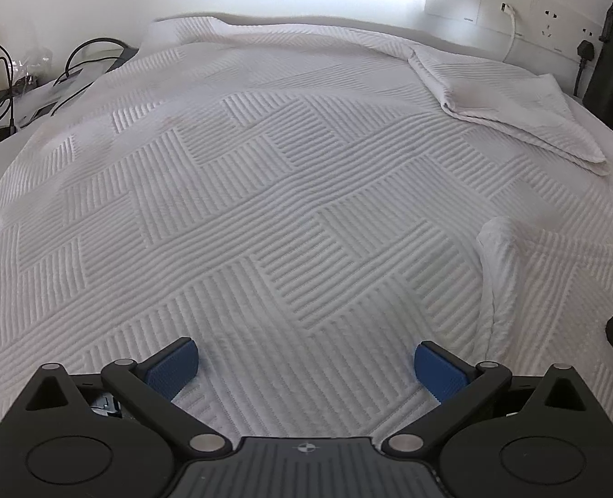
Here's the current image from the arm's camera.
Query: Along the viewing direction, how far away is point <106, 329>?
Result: 159 mm
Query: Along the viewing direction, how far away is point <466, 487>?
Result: 43 mm
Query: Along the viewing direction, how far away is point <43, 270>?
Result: 181 mm
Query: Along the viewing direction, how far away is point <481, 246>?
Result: 195 mm
